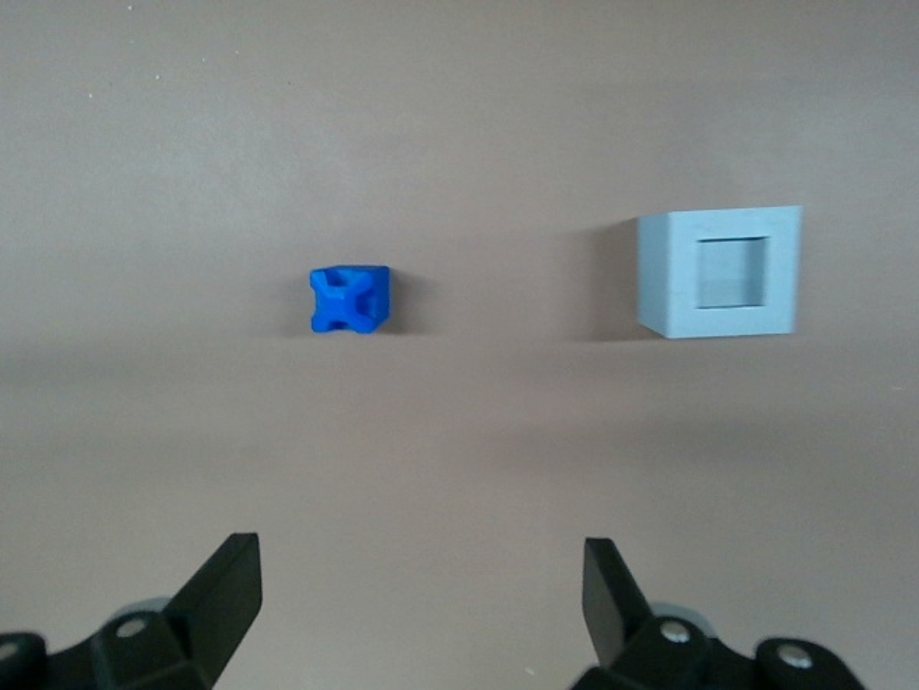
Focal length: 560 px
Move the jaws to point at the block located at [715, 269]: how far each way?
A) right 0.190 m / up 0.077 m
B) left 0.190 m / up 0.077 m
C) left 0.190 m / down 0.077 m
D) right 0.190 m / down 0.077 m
A)

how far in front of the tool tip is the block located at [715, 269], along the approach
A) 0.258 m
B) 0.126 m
A)

